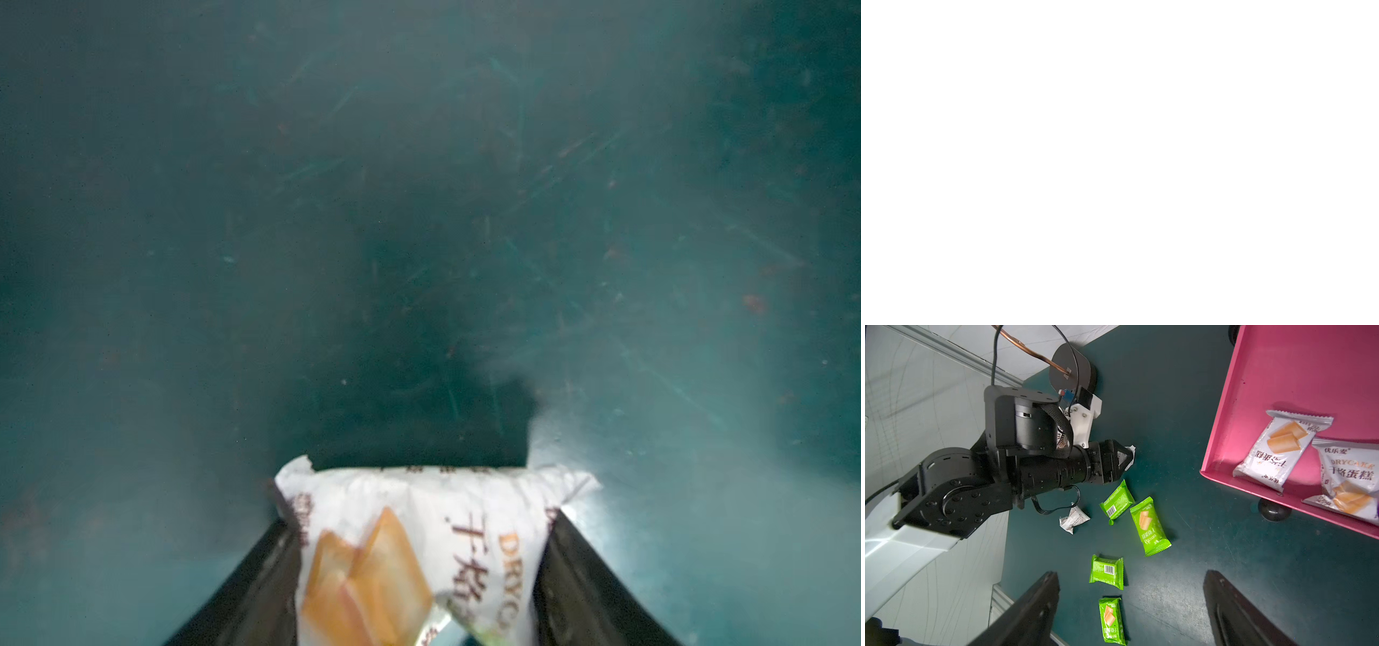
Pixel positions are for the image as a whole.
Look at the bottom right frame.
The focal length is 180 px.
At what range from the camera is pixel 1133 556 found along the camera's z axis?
0.35 meters

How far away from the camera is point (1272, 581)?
23.1 cm

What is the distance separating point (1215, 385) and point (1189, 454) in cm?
11.3

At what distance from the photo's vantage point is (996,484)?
0.597ft

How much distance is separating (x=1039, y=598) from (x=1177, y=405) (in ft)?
1.11

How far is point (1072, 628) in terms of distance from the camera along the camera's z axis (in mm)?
412

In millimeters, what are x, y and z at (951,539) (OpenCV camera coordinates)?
(-174, 54, 179)

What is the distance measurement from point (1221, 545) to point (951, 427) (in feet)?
2.61

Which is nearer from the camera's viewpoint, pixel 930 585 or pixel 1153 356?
pixel 1153 356

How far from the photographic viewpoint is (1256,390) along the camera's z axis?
0.21m

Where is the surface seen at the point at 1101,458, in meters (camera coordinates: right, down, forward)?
(-0.038, -0.033, 0.277)

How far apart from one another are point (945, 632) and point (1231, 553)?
2.979 ft

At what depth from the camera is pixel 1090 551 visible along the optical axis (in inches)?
16.16

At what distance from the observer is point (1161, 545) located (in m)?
0.30

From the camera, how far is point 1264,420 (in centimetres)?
21.2

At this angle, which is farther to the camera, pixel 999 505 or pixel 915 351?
pixel 915 351

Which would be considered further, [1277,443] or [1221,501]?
[1221,501]
